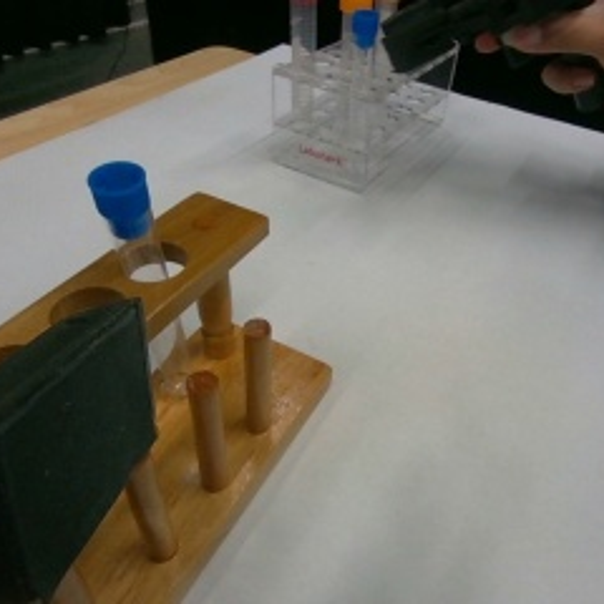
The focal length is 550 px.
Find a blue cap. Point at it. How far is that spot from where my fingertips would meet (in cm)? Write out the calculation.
Where the fingertips would meet: pixel (403, 339), depth ≈ 11.4 cm
Blue cap: pixel (119, 177), depth ≈ 15.9 cm
Ahead = object depth − fingertip depth = 15.9 − 11.4 = 4.5 cm
Right of the fingertips ≈ -7.9 cm
Down from the fingertips ≈ -4.4 cm
Straight-line distance = √(ahead² + right² + down²) = √(4.5² + (-7.9)² + (-4.4)²) = 10.1 cm
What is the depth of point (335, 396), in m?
0.260
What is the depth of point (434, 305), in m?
0.315
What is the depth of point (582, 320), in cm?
31.6
